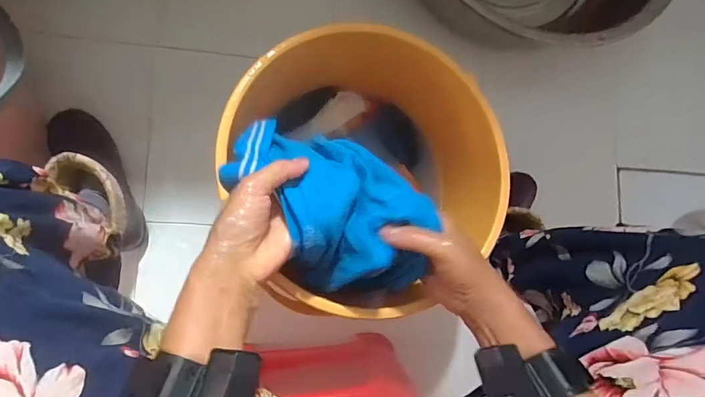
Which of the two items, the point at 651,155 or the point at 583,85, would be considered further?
the point at 651,155

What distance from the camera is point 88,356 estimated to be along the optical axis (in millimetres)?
279

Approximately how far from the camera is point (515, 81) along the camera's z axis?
1082mm

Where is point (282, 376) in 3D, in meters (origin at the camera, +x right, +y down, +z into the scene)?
(-0.097, 0.244, 0.574)

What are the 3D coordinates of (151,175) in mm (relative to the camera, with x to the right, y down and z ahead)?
(-333, -38, 684)

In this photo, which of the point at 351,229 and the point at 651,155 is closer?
the point at 351,229

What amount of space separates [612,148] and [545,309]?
52.0 centimetres

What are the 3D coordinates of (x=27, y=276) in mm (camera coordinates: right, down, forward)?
(-212, 51, 265)

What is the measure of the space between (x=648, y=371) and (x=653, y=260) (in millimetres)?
117

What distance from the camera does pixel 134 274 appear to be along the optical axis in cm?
64.4

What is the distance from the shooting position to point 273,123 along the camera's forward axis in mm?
405

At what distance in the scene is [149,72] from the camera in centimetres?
73.1

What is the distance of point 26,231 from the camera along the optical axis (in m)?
0.300

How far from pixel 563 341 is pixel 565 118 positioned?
693 millimetres

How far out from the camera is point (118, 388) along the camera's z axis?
281mm

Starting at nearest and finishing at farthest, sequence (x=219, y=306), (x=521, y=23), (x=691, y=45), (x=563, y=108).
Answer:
(x=219, y=306)
(x=521, y=23)
(x=563, y=108)
(x=691, y=45)

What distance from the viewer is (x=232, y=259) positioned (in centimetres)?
30.7

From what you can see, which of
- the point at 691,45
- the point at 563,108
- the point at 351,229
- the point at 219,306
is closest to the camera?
the point at 219,306

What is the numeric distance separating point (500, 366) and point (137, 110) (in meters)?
0.700

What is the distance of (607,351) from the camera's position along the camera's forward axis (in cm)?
37.8

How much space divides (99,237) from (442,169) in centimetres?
42.6

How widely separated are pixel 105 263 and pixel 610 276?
52.7cm

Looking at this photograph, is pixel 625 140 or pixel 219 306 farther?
pixel 625 140
